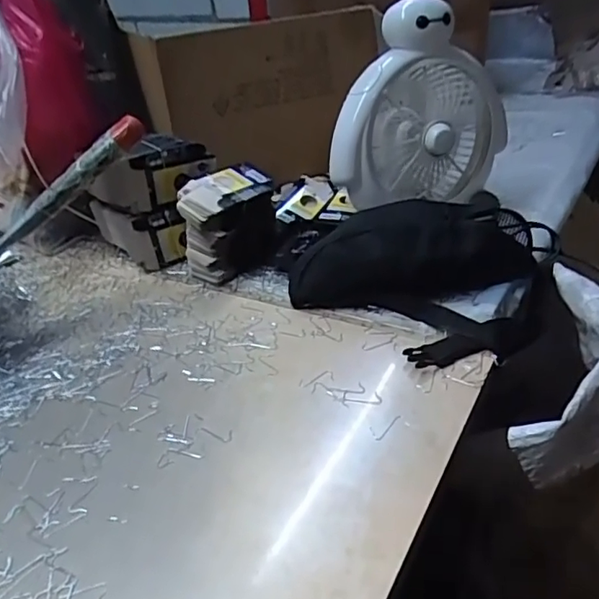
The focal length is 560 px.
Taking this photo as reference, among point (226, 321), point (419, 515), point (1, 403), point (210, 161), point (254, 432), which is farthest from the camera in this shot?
point (210, 161)

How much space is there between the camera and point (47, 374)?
0.58 m

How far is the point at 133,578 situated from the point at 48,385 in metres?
0.25

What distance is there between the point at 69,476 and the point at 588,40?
1.64m

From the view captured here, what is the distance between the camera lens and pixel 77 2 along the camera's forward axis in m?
0.72

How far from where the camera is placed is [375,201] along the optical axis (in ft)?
2.44

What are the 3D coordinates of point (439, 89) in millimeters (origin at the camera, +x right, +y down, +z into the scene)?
(193, -288, 777)

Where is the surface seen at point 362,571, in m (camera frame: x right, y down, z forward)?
(0.043, 0.184, 0.368)

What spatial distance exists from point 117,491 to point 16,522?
0.07 m

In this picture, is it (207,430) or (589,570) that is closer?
(207,430)

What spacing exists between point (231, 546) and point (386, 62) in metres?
0.57

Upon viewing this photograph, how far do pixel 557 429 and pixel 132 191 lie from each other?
54.5 centimetres

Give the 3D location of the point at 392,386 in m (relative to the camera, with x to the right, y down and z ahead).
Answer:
(0.088, 0.082, 0.520)

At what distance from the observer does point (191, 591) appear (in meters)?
0.37

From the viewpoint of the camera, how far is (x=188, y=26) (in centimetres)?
211.3

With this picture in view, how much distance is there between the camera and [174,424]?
500 mm

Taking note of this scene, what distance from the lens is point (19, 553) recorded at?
0.40 metres

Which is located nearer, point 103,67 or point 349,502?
point 349,502

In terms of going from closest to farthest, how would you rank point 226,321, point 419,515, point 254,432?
point 419,515 < point 254,432 < point 226,321

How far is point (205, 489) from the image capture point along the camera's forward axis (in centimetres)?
43.6

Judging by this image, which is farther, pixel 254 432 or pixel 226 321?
pixel 226 321

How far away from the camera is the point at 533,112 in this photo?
1205 mm
